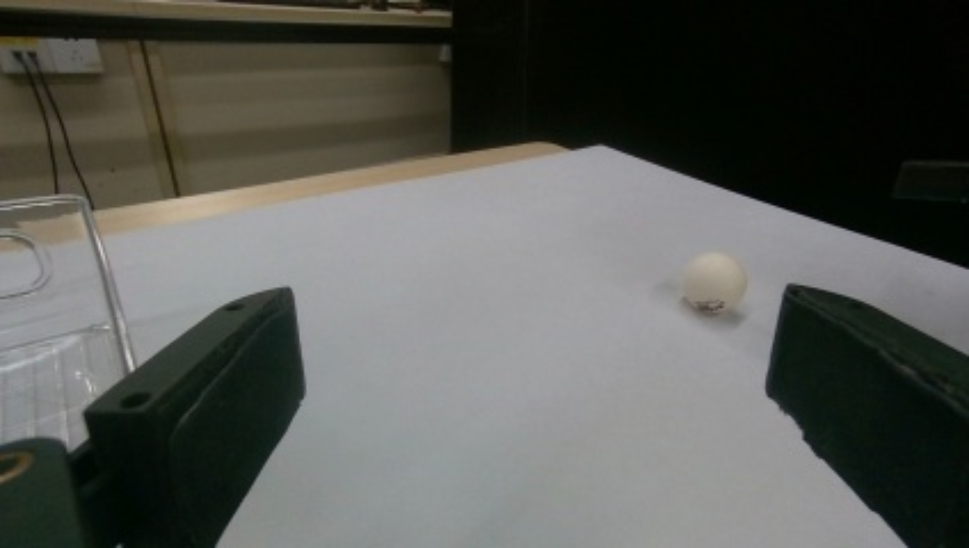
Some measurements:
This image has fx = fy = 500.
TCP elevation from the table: 0.116 meters.
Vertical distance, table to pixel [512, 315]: 0.000 meters.
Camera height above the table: 0.180 meters.
